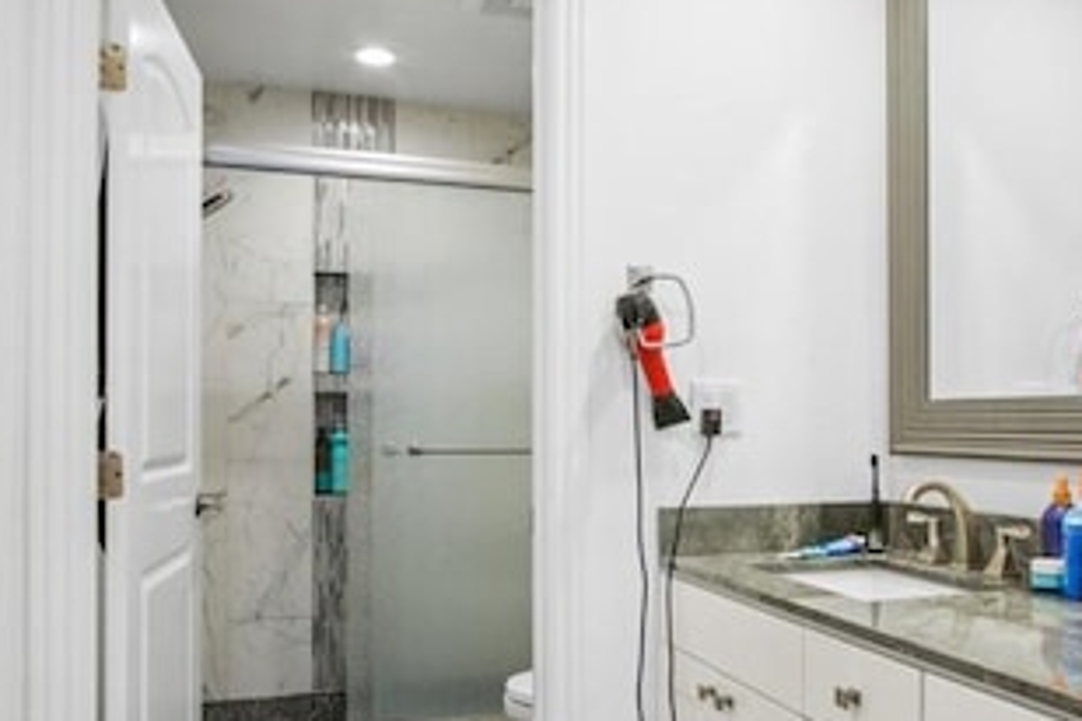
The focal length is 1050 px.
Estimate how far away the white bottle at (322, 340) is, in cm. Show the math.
Edges: (322, 308), (322, 373)
Physical size ~ 23.4 cm
Size in the image = 373 - 308 = 65 px
Distance from the camera = focal length * physical size / size in the image = 1050 * 23.4 / 65 = 378.0 cm
